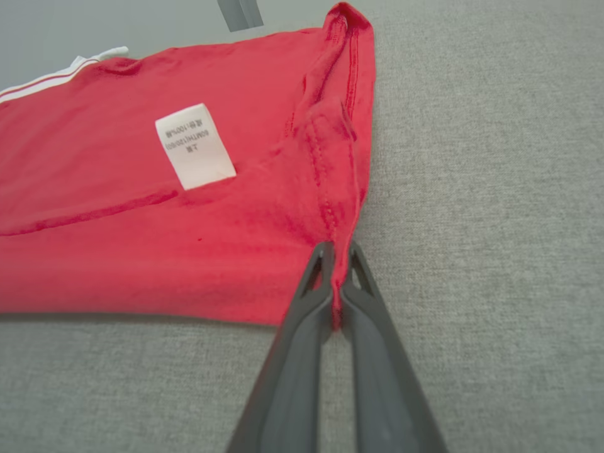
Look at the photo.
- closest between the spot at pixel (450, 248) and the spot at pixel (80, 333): the spot at pixel (450, 248)
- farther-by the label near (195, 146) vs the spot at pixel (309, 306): 6.2 centimetres
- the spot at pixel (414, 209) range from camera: 13.8 centimetres
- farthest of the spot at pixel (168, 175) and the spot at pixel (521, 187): the spot at pixel (168, 175)
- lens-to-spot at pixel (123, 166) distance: 19.3 centimetres
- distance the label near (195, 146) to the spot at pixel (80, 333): 10.0 centimetres
